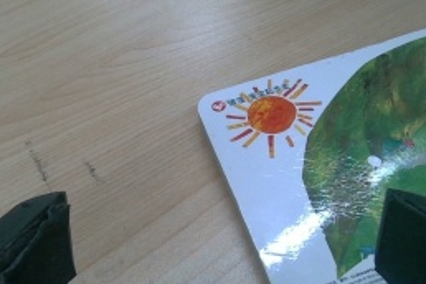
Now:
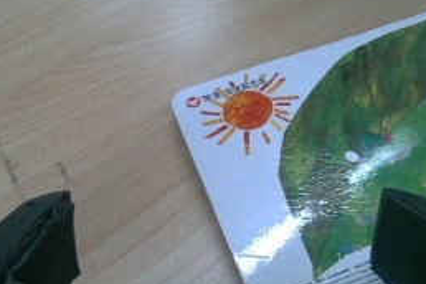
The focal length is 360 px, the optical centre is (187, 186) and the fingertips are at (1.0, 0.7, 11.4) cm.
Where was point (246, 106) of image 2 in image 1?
[270, 111]
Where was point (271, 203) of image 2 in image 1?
[295, 204]
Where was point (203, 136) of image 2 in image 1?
[229, 139]
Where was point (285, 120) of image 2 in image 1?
[309, 125]
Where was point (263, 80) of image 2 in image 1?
[286, 85]
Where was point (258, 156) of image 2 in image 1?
[282, 158]
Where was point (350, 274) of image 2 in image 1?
[373, 274]
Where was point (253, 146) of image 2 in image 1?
[277, 149]
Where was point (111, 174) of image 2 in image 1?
[138, 174]
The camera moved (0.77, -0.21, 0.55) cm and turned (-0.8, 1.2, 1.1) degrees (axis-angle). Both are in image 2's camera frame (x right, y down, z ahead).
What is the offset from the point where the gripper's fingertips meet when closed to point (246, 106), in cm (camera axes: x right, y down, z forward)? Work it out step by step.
In image 1: (270, 111)
Lens distortion: small
Corrected for the turn = (270, 111) rotated by (0.8, -1.2, -1.1) degrees = (261, 105)
Parallax in x = 261 - 246 = 15 px
Pixels from centre = 261 - 187 = 74 px
Depth = (focal length * move right - pixels from centre * move ahead) / parallax = (360 * 0.77 - 74 * 0.55) / 15 = (277.2 - 40.7) / 15 = 236.5 / 15 = 15.8 cm
Right of the camera = (x - centre x) * depth / focal length = (246 - 187) * 15.8 / 360 = 2.6 cm
Down from the camera = (y - centre y) * depth / focal length = (106 - 186) * 15.8 / 360 = -3.5 cm
From the fingertips = (right, down, depth) - fingertips = (2.6, -3.5, 15.8) - (1.0, 0.7, 11.4) = (1.6, -4.2, 4.4) cm
Between the fingers? no
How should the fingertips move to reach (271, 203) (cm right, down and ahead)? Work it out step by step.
In image 1: (295, 204)
Lens distortion: small
Corrected for the turn = (295, 204) rotated by (0.8, -1.2, -1.1) degrees = (287, 197)
Parallax in x = 287 - 271 = 16 px
Pixels from centre = 287 - 187 = 100 px
Depth = (focal length * move right - pixels from centre * move ahead) / parallax = (360 * 0.77 - 100 * 0.55) / 16 = (277.2 - 55) / 16 = 222.2 / 16 = 13.9 cm
Right of the camera = (x - centre x) * depth / focal length = (271 - 187) * 13.9 / 360 = 3.2 cm
Down from the camera = (y - centre y) * depth / focal length = (203 - 186) * 13.9 / 360 = 0.7 cm
From the fingertips = (right, down, depth) - fingertips = (3.2, 0.7, 13.9) - (1.0, 0.7, 11.4) = (2.2, 0.0, 2.5) cm
Between the fingers? no
